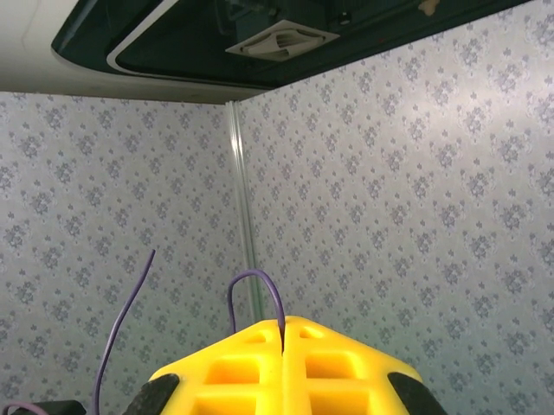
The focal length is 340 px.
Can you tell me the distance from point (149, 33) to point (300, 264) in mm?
3285

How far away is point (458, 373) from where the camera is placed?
765 millimetres

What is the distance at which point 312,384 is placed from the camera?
6.1cm

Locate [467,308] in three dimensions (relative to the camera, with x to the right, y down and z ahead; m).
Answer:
(0.413, 0.219, 0.730)

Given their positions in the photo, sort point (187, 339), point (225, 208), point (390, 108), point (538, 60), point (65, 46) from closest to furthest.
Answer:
point (538, 60) < point (390, 108) < point (187, 339) < point (225, 208) < point (65, 46)

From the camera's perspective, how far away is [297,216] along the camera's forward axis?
103.6 cm

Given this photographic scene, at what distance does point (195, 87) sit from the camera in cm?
423.3

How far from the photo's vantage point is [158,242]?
3.188 ft

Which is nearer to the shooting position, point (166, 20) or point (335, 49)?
point (166, 20)

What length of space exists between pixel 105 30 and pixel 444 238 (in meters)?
3.481

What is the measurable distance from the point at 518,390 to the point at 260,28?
11.053 ft

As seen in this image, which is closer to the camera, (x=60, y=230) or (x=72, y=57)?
(x=60, y=230)

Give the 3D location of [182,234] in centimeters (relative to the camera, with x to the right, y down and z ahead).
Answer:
(-29.1, 8.1, 102.5)

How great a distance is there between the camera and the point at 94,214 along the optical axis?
85.2cm

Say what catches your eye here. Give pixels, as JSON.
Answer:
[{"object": "dark purple cable", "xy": [273, 290]}]

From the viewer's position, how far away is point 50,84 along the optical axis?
3.593 metres

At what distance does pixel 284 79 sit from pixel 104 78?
2110mm

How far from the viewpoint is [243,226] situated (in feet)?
3.867
